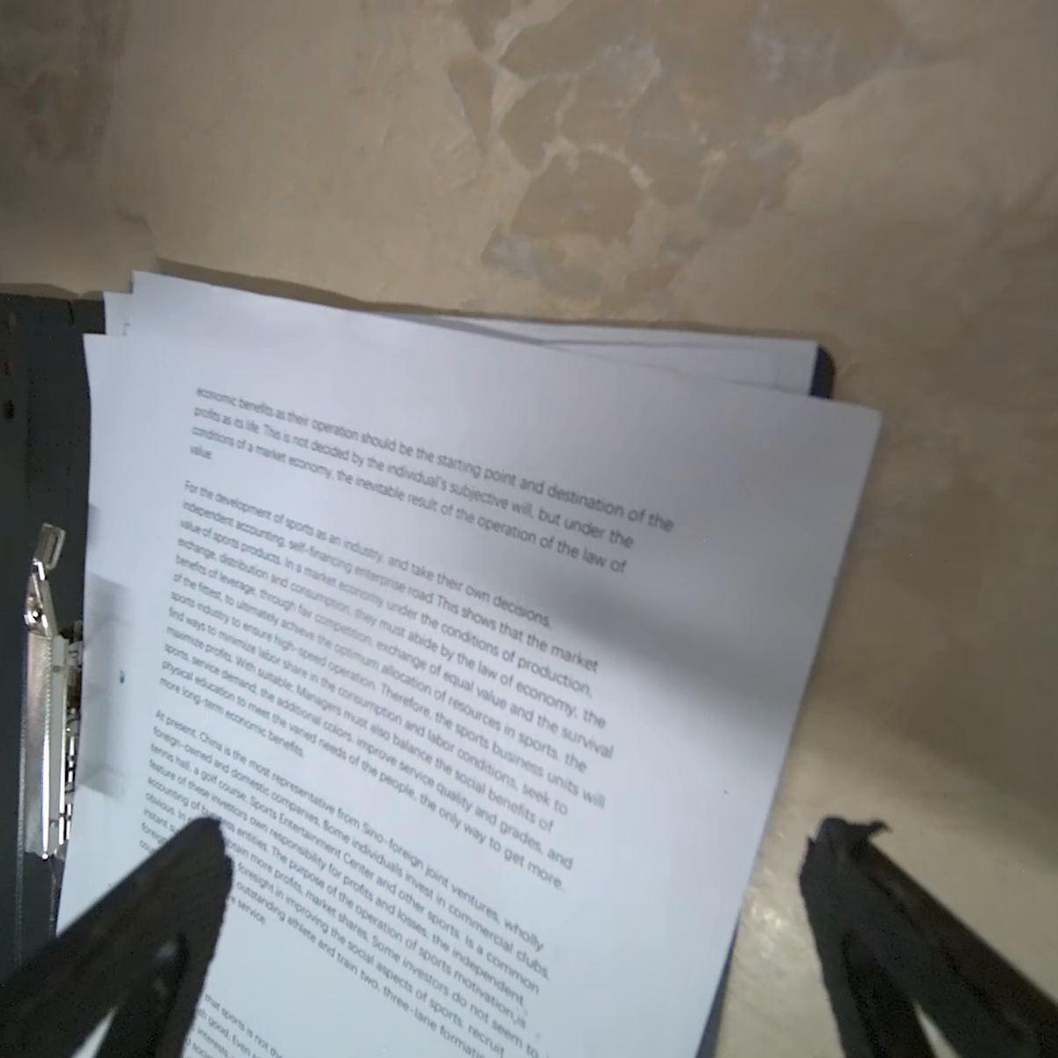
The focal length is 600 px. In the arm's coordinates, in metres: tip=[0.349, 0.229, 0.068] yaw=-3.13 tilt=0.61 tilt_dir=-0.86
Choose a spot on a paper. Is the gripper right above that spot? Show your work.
Paper: pixel (460, 642)
Going straight down, the gripper lands at: (603, 748)
Gap right in the picture ≈ -0.038 m
Gap up in the picture ≈ 0.021 m
Picture right, in the arm's axes = (cos(yaw), sin(yaw)) = (cos(-3.13), sin(-3.13)) = (-1.000, -0.012)
Picture up, in the arm's axes = (-sin(yaw), cos(yaw)) = (0.012, -1.000)
Move = gap right · picture right + gap up · picture up = -0.038 · (-1.000, -0.012) + 0.021 · (0.012, -1.000) = (0.038, -0.021) m
Target = tip + move = (0.349, 0.229) + (0.038, -0.021) = (0.387, 0.208) m
Distance to move = √(0.038² + (-0.021)²) = 0.043 m
Lined up (within 0.02 m)? 0.043 ≥ 0.02, so no
